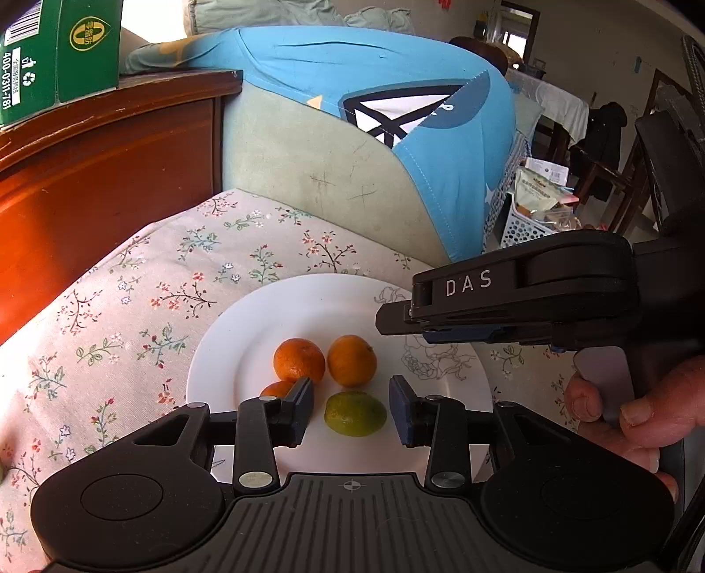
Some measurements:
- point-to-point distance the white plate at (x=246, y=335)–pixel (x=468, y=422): 17.5 centimetres.
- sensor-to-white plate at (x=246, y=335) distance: 22.6 centimetres.
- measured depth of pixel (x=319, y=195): 34.4 centimetres.
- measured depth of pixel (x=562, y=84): 280.6 centimetres.
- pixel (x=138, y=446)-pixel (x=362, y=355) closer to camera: Pixel (x=138, y=446).
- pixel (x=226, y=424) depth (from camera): 9.2 centimetres.
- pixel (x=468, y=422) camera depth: 9.2 centimetres.
